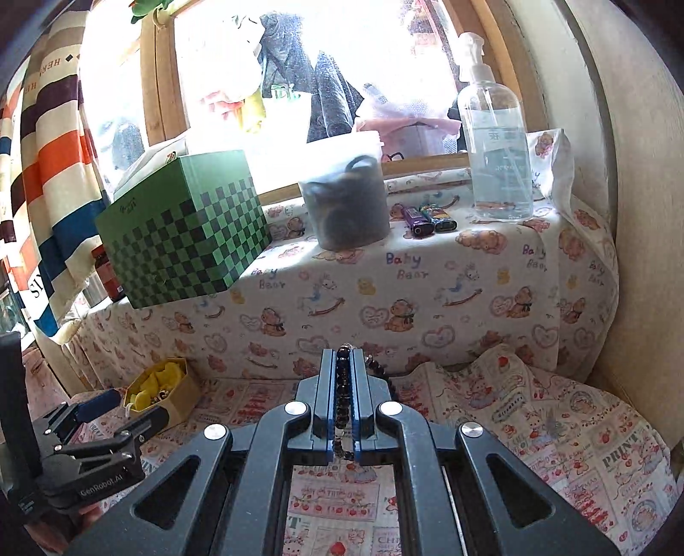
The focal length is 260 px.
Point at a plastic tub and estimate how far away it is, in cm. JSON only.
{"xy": [340, 182], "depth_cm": 21.4}
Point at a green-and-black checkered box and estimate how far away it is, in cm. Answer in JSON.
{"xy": [184, 234], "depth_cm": 20.4}
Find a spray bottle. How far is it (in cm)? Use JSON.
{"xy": [490, 109], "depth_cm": 18.7}
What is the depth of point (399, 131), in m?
0.338
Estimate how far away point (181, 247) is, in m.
0.211
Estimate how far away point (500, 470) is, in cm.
4.6
